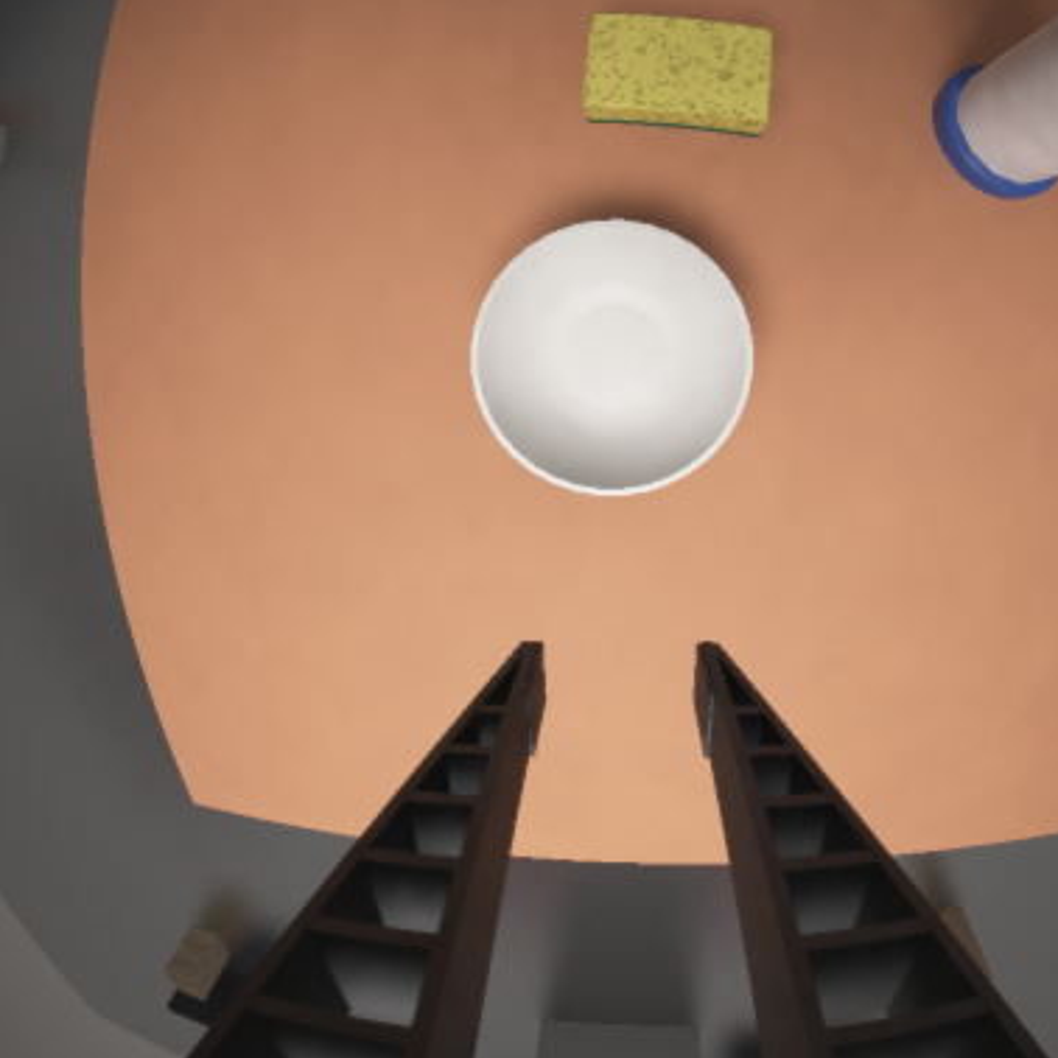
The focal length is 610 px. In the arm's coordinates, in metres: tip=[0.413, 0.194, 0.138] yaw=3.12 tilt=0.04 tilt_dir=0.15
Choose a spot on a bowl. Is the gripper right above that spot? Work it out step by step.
Bowl: at (611, 356)
Where the gripper would land: (636, 475)
Gap right in the picture ~ -0.015 m
Gap up in the picture ~ 0.063 m
Picture right, in the arm's axes = (cos(yaw), sin(yaw)) = (cos(3.12), sin(3.12)) = (-1.000, 0.022)
Picture up, in the arm's axes = (-sin(yaw), cos(yaw)) = (-0.022, -1.000)
Move = gap right * picture right + gap up * picture up = -0.015 * (-1.000, 0.022) + 0.063 * (-0.022, -1.000) = (0.014, -0.063) m
New position = tip + move = (0.413, 0.194) + (0.014, -0.063) = (0.427, 0.131) m
Distance to move = sqrt(0.014**2 + (-0.063)**2) = 0.065 m
Lined up (within 0.02 m)? 0.065 >= 0.02, so no
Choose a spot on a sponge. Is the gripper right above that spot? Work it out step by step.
Sponge: at (678, 74)
Where the gripper would land: (636, 475)
Gap right in the picture ~ 0.019 m
Gap up in the picture ~ 0.223 m
Picture right, in the arm's axes = (cos(yaw), sin(yaw)) = (cos(3.12), sin(3.12)) = (-1.000, 0.022)
Picture up, in the arm's axes = (-sin(yaw), cos(yaw)) = (-0.022, -1.000)
Move = gap right * picture right + gap up * picture up = 0.019 * (-1.000, 0.022) + 0.223 * (-0.022, -1.000) = (-0.024, -0.223) m
New position = tip + move = (0.413, 0.194) + (-0.024, -0.223) = (0.389, -0.029) m
Distance to move = sqrt((-0.024)**2 + (-0.223)**2) = 0.224 m
Lined up (within 0.02 m)? 0.224 >= 0.02, so no
